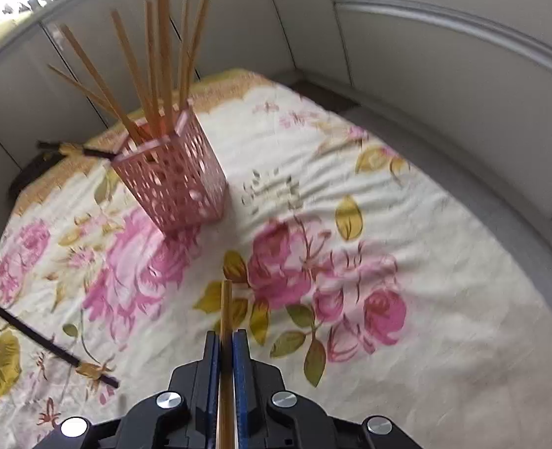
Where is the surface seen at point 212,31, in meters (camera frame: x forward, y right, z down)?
(0.975, -0.202, -0.741)

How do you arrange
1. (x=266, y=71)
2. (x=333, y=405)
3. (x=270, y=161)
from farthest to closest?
1. (x=266, y=71)
2. (x=270, y=161)
3. (x=333, y=405)

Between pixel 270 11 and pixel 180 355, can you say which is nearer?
pixel 180 355

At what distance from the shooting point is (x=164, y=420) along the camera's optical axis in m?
0.061

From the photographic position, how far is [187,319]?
22.0 centimetres

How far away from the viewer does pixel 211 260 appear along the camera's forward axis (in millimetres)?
257

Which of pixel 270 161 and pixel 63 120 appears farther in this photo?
pixel 63 120

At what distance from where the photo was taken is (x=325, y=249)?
0.236 meters

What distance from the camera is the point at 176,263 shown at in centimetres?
26.6

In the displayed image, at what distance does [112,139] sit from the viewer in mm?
529

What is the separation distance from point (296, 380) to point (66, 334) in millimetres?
229

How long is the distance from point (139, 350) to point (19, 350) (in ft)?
0.604

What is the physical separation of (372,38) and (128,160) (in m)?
0.768

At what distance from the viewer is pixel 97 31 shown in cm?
77.4

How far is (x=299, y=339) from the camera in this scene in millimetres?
190

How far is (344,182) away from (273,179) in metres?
0.074

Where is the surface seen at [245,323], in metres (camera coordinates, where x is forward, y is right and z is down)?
(0.206, -0.021, 0.070)
